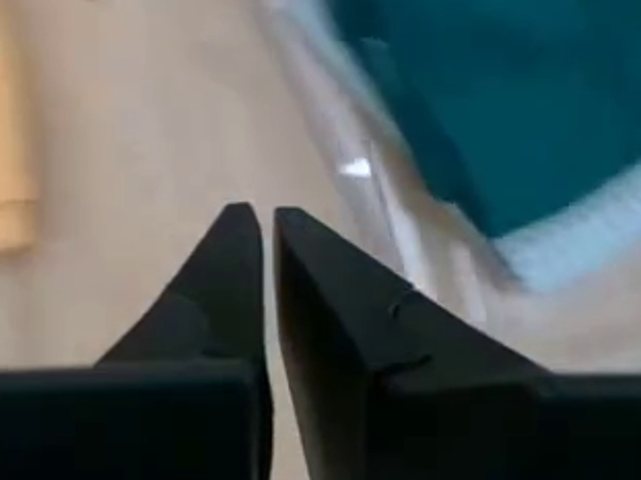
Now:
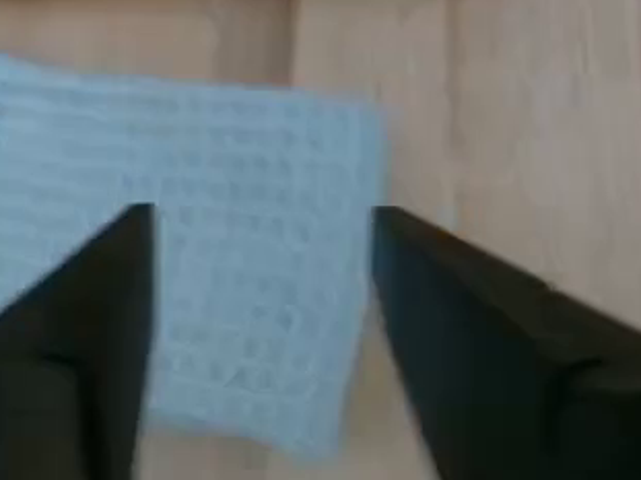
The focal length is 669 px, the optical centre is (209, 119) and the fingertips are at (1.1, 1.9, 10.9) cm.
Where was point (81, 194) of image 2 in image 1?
out of view
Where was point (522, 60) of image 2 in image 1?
[72, 314]
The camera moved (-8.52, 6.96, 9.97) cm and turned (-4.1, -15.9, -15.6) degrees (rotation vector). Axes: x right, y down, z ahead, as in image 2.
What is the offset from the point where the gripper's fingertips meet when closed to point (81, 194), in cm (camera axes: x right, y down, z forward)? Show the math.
Match in image 1: out of view, so can't triangulate
Estimated depth ~ 20.0 cm
Right of the camera = (x - centre x) * depth / focal length = (81 - 209) * 20.0 / 669 = -3.8 cm
Down from the camera = (y - centre y) * depth / focal length = (194 - 119) * 20.0 / 669 = 2.2 cm
From the fingertips = (right, down, depth) - fingertips = (-3.8, 2.2, 20.0) - (1.1, 1.9, 10.9) = (-4.9, 0.3, 9.1) cm
Between the fingers? no
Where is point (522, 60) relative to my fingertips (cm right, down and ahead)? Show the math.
Match in image 1: (72, 314)
Lens distortion: small
Corrected for the turn = (72, 314) rotated by (4.1, 15.9, 15.6) degrees = (219, 242)
Parallax in x = 219 - 522 = -303 px
Pixels from centre = 219 - 209 = 10 px
Depth = (focal length * move right - pixels from centre * move ahead) / parallax = (669 * (-8.52) - 10 * 9.97) / (-303) = (-5699.88 - 99.7) / (-303) = -5799.58 / (-303) = 19.1 cm
Right of the camera = (x - centre x) * depth / focal length = (522 - 209) * 19.1 / 669 = 8.9 cm
Down from the camera = (y - centre y) * depth / focal length = (60 - 119) * 19.1 / 669 = -1.7 cm
From the fingertips = (right, down, depth) - fingertips = (8.9, -1.7, 19.1) - (1.1, 1.9, 10.9) = (7.8, -3.6, 8.2) cm
Between the fingers? no
